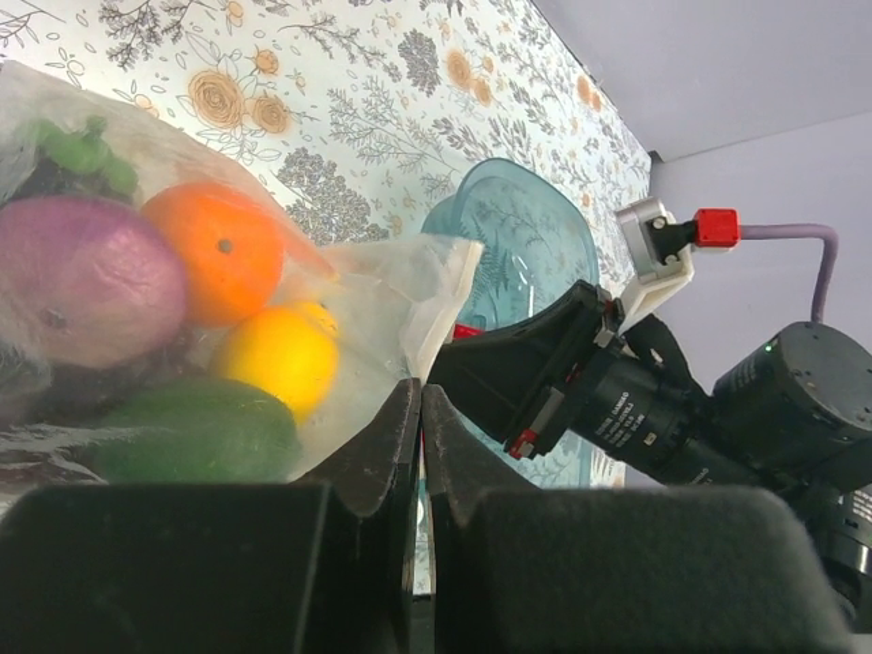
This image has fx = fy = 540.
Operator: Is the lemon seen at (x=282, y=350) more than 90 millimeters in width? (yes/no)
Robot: no
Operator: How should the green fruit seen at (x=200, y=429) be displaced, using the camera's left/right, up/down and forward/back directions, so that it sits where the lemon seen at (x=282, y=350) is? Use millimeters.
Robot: 26 millimeters right; 32 millimeters up; 36 millimeters forward
